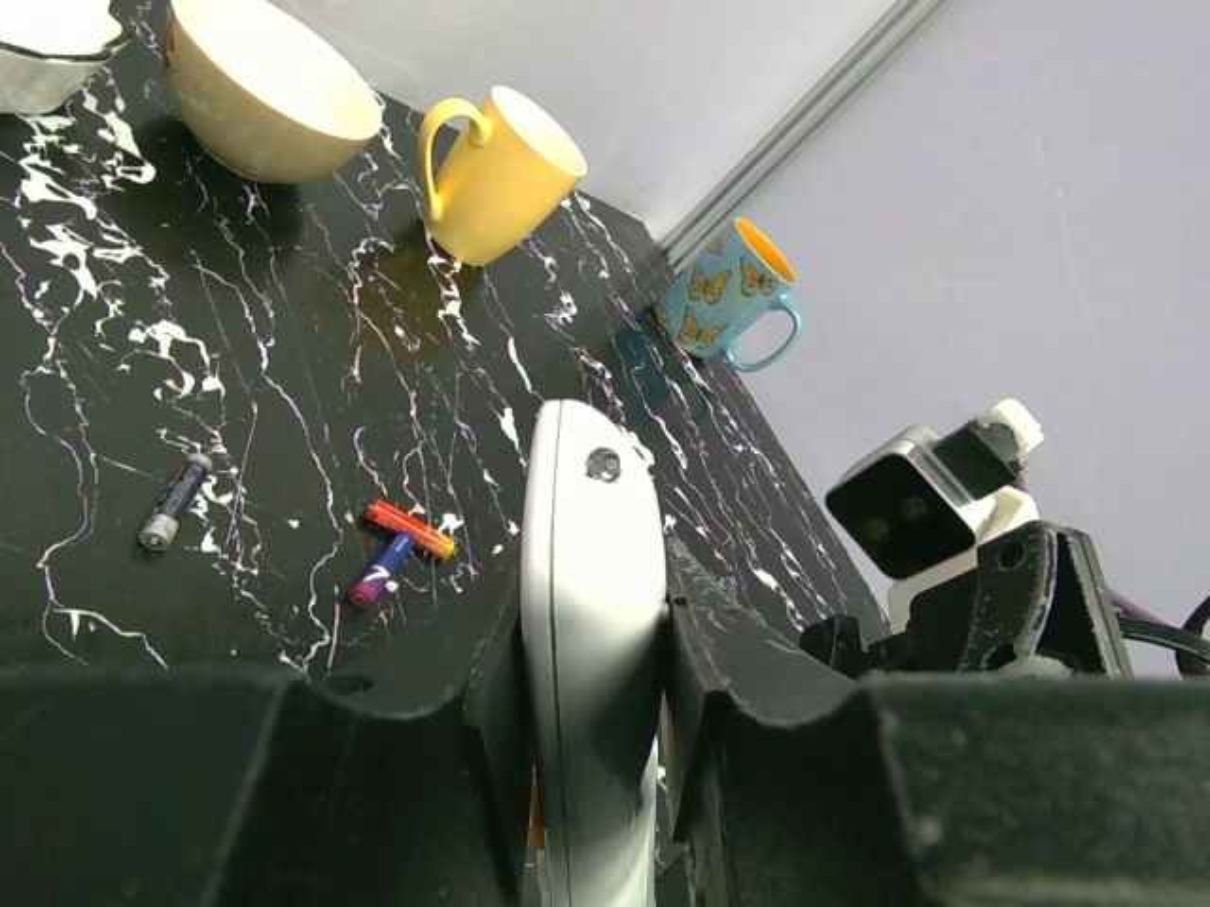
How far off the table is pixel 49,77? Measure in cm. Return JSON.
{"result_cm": 2.9}

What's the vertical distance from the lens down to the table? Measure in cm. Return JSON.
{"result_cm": 25.6}

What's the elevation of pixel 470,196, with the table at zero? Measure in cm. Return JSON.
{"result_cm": 4.8}

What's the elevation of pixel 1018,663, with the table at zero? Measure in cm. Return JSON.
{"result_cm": 20.7}

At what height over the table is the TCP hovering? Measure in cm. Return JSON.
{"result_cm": 16.8}

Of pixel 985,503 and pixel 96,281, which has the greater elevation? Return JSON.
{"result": "pixel 985,503"}

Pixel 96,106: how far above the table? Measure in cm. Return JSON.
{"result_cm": 0.0}

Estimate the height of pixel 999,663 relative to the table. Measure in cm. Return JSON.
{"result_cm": 20.2}

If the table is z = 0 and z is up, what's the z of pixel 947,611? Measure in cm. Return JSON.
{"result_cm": 18.6}

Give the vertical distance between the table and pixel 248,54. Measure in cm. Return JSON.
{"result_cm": 4.1}

